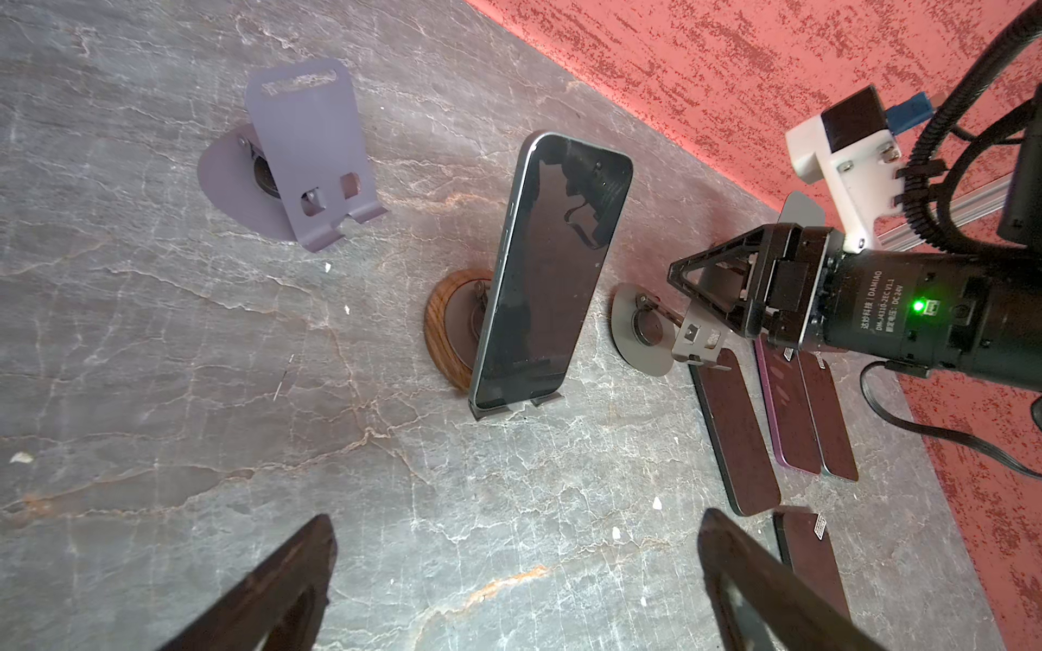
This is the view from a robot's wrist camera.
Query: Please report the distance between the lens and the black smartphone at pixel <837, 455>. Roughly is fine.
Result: Around 43 cm.
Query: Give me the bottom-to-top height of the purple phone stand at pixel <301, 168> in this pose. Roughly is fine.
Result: I'd say 8 cm.
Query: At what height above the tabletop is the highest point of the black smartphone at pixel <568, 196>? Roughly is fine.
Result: It reaches 14 cm.
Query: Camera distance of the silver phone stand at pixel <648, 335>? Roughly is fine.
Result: About 35 cm.
